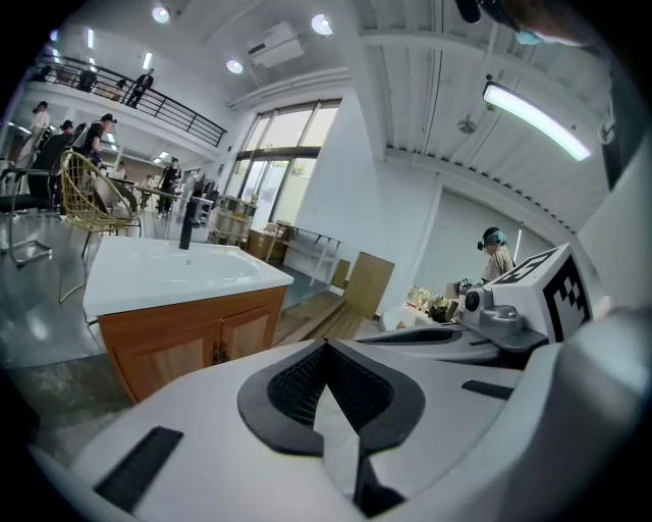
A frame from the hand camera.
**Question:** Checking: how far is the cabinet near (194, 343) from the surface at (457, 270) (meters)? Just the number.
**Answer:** 3.07

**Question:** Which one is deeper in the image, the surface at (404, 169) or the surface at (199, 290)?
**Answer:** surface at (404, 169)

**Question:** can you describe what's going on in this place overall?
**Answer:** it's a big, bright indoor space with high white ceilings, tall windows and an upper balcony with a railing. a sink on a wooden vanity stands near the gripper, and several people are around on the left and up on the balcony. on the right, someone with gear on their head is by some white equipment.

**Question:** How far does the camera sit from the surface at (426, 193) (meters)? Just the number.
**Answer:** 2.10

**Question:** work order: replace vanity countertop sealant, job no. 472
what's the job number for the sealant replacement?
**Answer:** job no. 472

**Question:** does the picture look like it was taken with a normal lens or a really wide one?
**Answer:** a really wide one, since the view bends like a fisheye and the corners go black.

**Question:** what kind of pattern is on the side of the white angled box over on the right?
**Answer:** black and white squares, like a checkered marker

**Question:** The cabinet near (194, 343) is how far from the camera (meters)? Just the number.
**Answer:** 0.29

